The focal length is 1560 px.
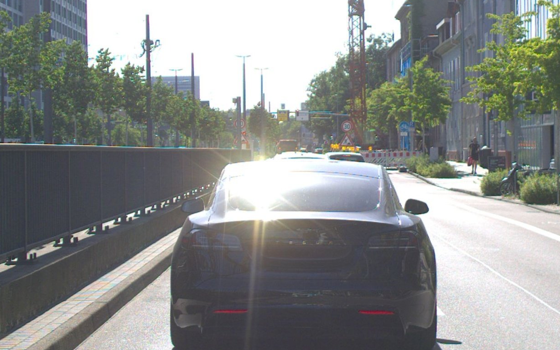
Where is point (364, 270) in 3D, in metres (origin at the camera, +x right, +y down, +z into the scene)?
(0.56, 0.63, 10.42)

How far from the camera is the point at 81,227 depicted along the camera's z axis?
15.8 metres

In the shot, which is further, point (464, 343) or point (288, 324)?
point (464, 343)

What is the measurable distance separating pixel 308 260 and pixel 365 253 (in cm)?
39

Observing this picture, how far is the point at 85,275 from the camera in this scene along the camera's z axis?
580 inches

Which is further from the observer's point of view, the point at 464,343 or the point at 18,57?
the point at 18,57

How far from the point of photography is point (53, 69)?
179 feet

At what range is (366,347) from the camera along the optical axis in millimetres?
10505

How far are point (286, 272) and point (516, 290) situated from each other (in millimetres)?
7207

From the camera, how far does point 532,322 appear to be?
1387 centimetres

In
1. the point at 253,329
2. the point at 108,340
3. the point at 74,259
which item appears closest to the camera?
the point at 253,329

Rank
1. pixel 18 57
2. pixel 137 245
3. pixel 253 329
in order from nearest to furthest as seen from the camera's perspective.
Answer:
pixel 253 329 → pixel 137 245 → pixel 18 57

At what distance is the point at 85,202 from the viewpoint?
15985 mm

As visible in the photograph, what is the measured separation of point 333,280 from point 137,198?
10342mm

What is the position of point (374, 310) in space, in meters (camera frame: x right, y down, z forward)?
(0.63, 0.90, 10.38)

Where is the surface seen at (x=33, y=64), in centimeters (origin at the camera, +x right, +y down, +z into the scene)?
(-847, -378, 5386)

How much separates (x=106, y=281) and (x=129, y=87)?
59.8 m

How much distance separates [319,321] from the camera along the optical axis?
10.2 metres

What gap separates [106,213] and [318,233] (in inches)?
297

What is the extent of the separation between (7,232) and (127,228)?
6.84 metres

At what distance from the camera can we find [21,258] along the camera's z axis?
41.5 ft

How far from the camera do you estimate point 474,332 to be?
42.9 feet

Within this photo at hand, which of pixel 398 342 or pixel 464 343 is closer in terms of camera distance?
pixel 398 342
